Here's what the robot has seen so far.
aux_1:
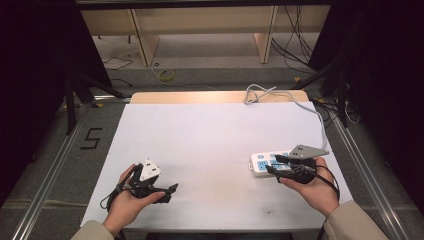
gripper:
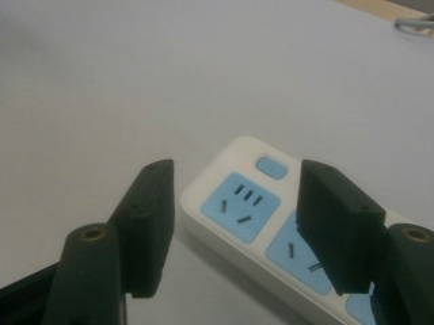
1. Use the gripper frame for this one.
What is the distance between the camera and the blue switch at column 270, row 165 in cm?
Approximately 18.1 centimetres
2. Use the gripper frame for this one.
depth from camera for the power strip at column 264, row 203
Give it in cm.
Approximately 16.5 centimetres
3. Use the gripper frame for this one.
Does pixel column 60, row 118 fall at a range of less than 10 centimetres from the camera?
No
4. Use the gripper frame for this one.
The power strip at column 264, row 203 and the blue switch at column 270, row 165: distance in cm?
Approximately 2.8 centimetres
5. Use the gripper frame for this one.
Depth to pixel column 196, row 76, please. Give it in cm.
Approximately 28.0 centimetres
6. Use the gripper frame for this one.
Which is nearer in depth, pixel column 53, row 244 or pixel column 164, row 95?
Pixel column 53, row 244
